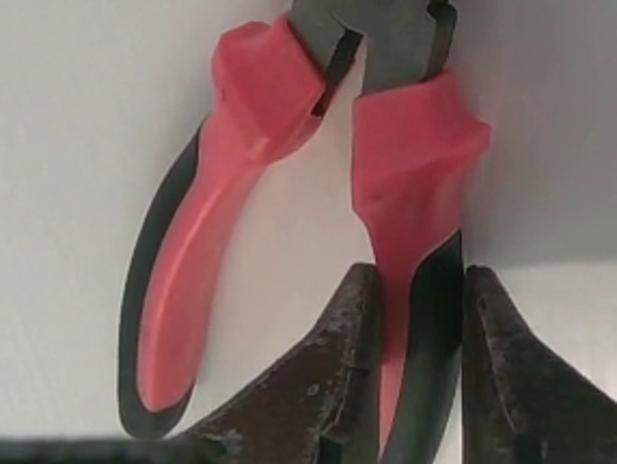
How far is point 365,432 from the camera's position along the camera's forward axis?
3.17 inches

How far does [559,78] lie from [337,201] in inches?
2.02

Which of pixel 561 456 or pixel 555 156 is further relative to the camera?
pixel 555 156

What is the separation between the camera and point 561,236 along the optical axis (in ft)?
0.481

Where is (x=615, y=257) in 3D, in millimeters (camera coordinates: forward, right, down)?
(143, 54, 5)

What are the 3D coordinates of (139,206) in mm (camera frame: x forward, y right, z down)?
(192, -36, -6)

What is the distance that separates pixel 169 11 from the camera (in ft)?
0.548

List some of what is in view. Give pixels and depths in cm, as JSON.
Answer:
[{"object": "red-handled pliers", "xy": [374, 80], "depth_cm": 13.2}]

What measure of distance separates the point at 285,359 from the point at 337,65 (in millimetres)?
56

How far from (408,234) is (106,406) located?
0.119 meters

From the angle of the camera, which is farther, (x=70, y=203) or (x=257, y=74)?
(x=70, y=203)

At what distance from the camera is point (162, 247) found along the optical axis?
0.166 meters

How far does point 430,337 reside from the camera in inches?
5.59

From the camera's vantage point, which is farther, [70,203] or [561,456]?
[70,203]

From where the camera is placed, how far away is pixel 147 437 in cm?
19.5

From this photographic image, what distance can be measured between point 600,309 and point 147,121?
0.099 metres

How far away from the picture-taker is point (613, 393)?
0.506ft

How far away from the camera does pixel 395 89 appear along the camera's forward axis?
0.130 metres
